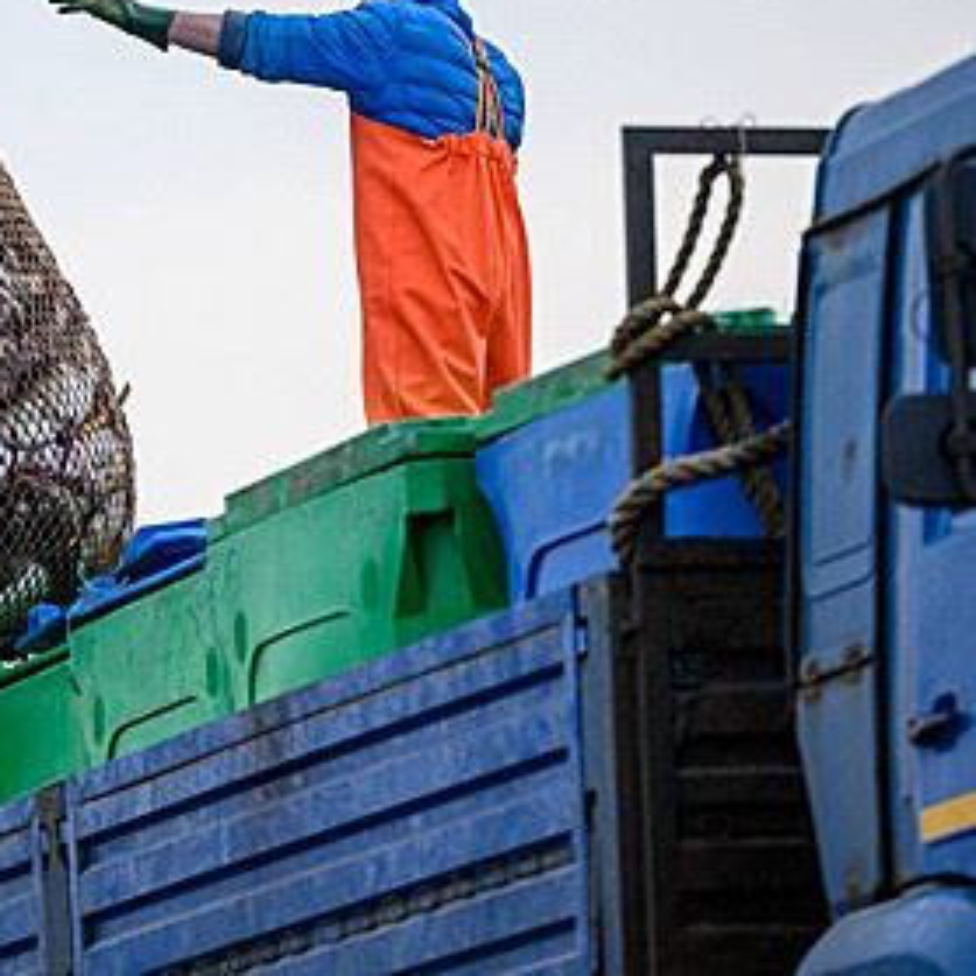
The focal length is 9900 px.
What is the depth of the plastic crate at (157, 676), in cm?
1629.4
